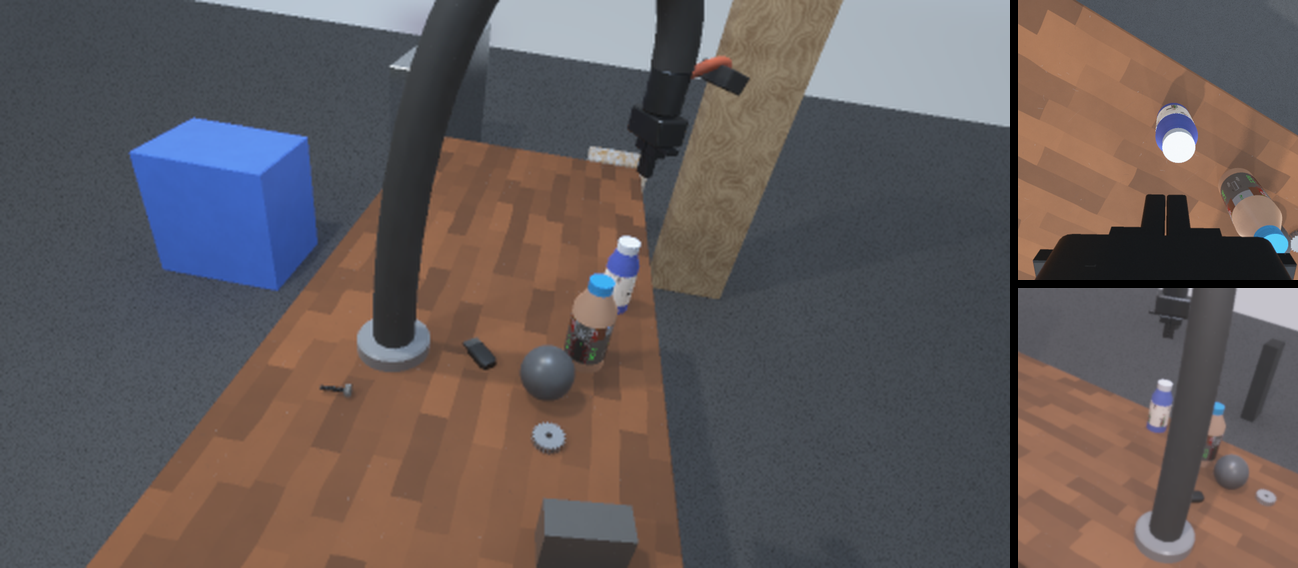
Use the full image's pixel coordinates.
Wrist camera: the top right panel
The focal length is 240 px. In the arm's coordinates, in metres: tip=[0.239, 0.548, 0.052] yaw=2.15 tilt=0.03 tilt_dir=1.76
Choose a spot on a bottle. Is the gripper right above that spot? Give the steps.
Bottle: pixel (1175, 132)
Going straight down, the gripper lands at: (1164, 144)
Error right in the picture ≈ 0.010 m
Error up in the picture ≈ 0.011 m
Picture right, in the arm's axes = (cos(yaw), sin(yaw)) = (cos(2.15), sin(2.15)) = (-0.547, 0.837)
Picture up, in the arm's axes = (-sin(yaw), cos(yaw)) = (-0.837, -0.547)
Move = error right * picture right + error up * picture up = 0.010 * (-0.547, 0.837) + 0.011 * (-0.837, -0.547) = (-0.015, 0.002) m
Target = tip + move = (0.239, 0.548) + (-0.015, 0.002) = (0.224, 0.550) m
Length of the move = sqrt((-0.015)^2 + 0.002^2) = 0.015 m
Lined up (within 0.02 m)? 0.015 < 0.02, so yes
